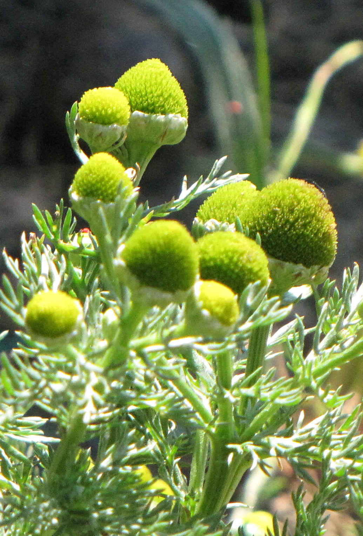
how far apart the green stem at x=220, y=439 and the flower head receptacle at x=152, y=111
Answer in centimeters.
2.9 centimeters
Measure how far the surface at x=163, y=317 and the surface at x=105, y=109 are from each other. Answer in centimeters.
2.1 centimeters
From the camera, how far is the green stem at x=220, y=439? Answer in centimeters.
7.6 centimeters
